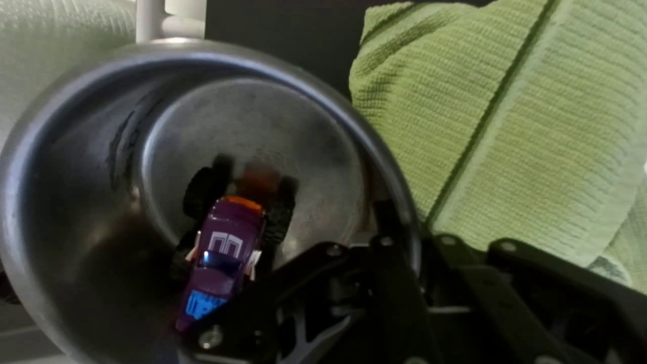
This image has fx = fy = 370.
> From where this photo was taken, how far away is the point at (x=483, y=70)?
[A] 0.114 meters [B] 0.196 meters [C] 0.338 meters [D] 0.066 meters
[B] 0.196 meters
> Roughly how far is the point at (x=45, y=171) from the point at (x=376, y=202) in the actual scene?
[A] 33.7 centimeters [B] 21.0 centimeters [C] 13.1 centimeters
[C] 13.1 centimeters
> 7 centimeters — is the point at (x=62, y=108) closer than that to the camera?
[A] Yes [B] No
[B] No
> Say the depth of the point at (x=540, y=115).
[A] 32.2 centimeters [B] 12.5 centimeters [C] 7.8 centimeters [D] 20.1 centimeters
[D] 20.1 centimeters
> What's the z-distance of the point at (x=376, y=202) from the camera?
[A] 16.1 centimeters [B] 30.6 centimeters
[A] 16.1 centimeters
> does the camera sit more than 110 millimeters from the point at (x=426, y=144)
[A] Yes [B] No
[A] Yes
